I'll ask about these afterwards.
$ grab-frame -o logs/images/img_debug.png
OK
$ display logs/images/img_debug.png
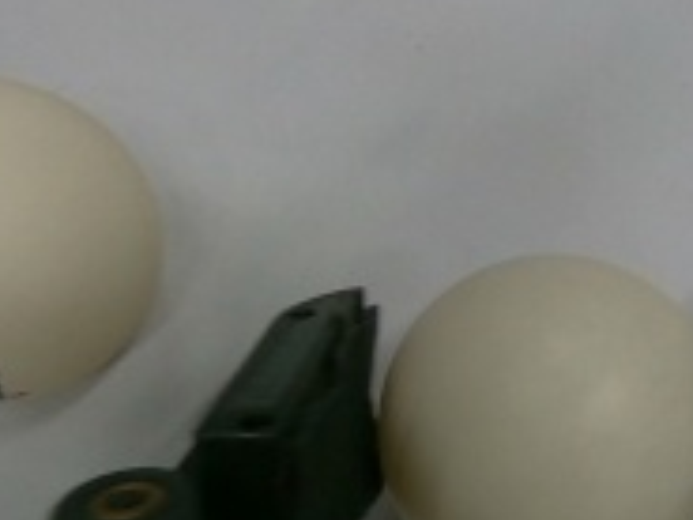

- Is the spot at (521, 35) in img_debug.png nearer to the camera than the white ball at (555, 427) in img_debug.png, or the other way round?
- The white ball at (555, 427) in img_debug.png
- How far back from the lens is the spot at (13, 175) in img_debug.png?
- Approx. 3.9 in
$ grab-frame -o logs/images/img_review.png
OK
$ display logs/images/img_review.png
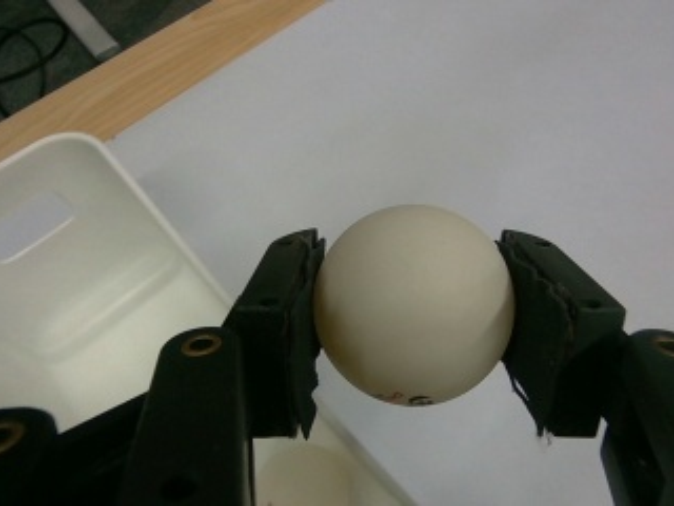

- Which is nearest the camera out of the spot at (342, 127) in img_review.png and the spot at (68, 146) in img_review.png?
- The spot at (68, 146) in img_review.png
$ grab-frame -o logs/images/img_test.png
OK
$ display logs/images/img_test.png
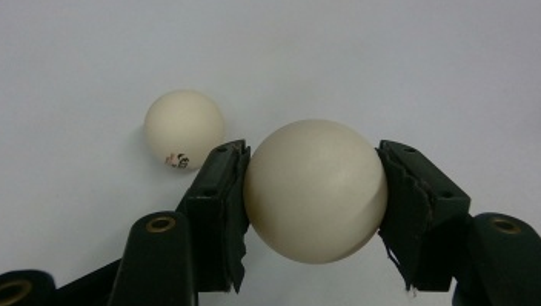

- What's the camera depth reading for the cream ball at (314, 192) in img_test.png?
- Approx. 3.1 in
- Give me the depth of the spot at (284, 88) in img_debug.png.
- Approx. 5.7 in
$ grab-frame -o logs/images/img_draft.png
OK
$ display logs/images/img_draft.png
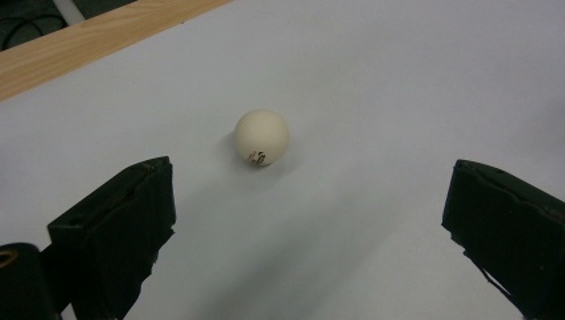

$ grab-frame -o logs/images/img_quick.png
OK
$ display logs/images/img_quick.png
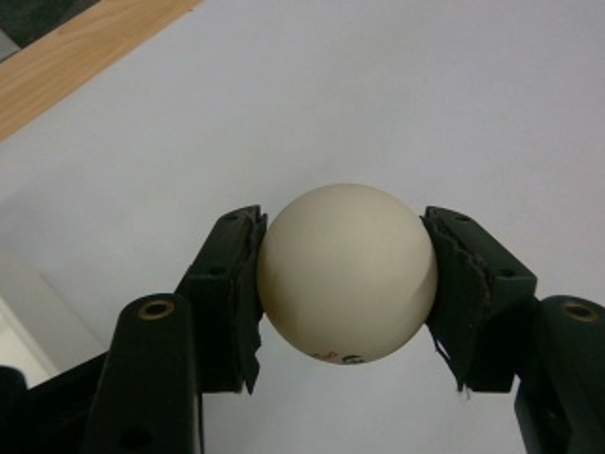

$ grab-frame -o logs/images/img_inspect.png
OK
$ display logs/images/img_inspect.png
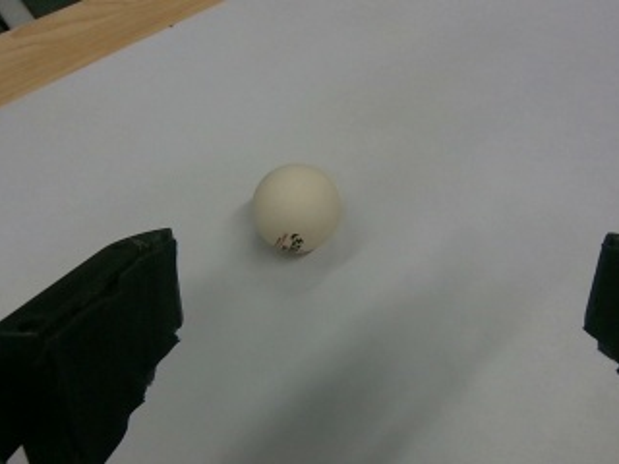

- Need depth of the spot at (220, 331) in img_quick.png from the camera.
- Approx. 3.0 in
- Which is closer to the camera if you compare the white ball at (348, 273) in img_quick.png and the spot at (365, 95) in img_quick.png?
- The white ball at (348, 273) in img_quick.png
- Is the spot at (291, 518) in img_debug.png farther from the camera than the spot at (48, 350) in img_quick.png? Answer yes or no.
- No
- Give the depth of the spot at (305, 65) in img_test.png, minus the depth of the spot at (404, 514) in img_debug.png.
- 5.4 in
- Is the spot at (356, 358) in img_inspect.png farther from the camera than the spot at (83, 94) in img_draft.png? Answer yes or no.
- No
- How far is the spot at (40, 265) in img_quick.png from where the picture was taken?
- Approx. 9.8 in
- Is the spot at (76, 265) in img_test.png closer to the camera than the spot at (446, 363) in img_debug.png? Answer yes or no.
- No
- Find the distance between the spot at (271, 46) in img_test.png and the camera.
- Approx. 8.9 in
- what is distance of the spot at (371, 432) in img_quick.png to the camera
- Approx. 8.2 in
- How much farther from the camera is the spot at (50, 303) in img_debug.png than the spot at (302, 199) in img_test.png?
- 0.8 in
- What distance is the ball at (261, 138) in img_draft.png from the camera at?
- Approx. 7.7 in
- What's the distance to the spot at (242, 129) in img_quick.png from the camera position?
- Approx. 11.4 in
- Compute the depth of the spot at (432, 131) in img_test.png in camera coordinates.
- Approx. 8.1 in
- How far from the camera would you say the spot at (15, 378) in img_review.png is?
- Approx. 9.0 in
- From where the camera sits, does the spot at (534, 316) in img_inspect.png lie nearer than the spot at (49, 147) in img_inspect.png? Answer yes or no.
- Yes
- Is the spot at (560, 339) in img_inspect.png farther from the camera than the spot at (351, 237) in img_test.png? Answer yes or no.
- Yes
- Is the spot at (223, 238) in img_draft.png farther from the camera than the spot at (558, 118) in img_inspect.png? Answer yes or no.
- No
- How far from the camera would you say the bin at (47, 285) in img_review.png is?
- Approx. 9.6 in
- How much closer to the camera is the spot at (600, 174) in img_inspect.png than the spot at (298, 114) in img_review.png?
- 3.9 in
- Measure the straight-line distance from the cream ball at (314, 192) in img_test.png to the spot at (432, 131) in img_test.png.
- Approx. 6.2 in
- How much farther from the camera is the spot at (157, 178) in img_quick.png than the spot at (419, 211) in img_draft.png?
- 2.5 in
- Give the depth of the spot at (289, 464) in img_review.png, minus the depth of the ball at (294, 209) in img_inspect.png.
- 1.7 in
